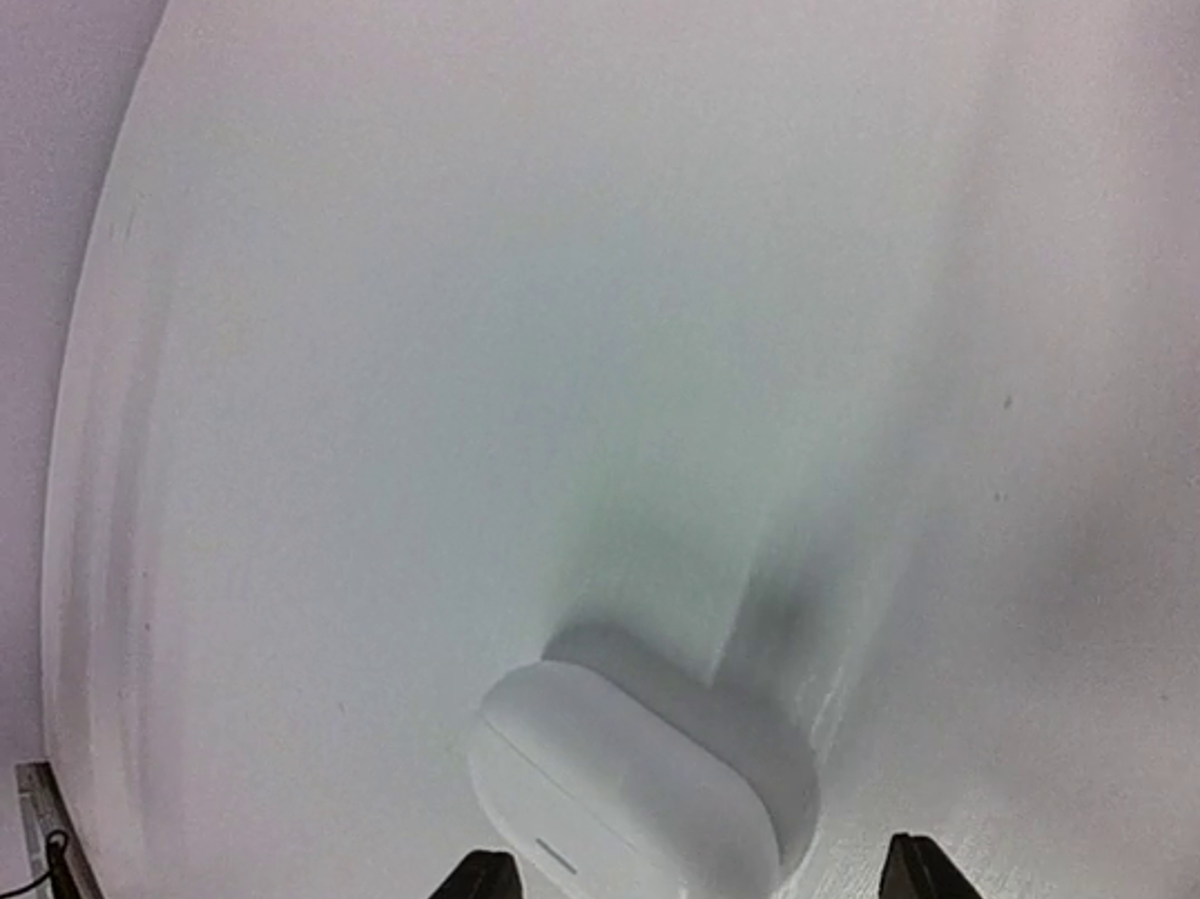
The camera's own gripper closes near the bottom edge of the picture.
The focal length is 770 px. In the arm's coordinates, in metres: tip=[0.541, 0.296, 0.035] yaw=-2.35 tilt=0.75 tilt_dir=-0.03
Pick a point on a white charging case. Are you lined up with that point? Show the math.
White charging case: at (647, 830)
Where the gripper would land if lowered vertically: (806, 811)
Gap right in the image ≈ -0.020 m
Gap up in the image ≈ -0.001 m
Image right, in the arm's axes = (cos(yaw), sin(yaw)) = (cos(-2.35), sin(-2.35)) = (-0.703, -0.711)
Image up, in the arm's axes = (-sin(yaw), cos(yaw)) = (0.711, -0.703)
Move = gap right × image right + gap up × image up = -0.020 × (-0.703, -0.711) + (-0.001) × (0.711, -0.703) = (0.013, 0.015) m
Target = tip + move = (0.541, 0.296) + (0.013, 0.015) = (0.554, 0.311) m
Length of the move = √(0.013² + 0.015²) = 0.01985 m
Lined up (within 0.02 m)? 0.01985 < 0.02, so yes
